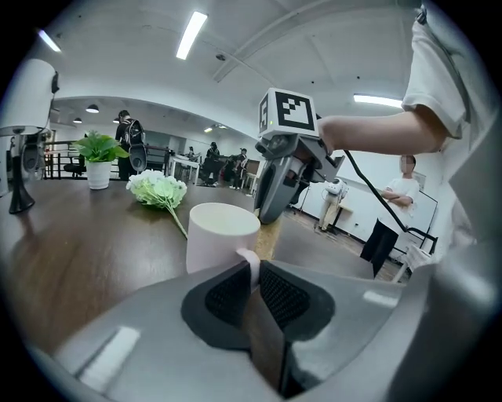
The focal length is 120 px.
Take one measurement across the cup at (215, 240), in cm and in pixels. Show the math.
Physical span ≈ 6.8 cm
Edge pixels: (188, 237), (254, 245)
Span in pixels = √((254 − 188)² + (245 − 237)²) = 66 px
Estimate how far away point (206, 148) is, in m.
4.344
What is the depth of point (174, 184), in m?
0.349
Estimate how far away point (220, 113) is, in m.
2.988
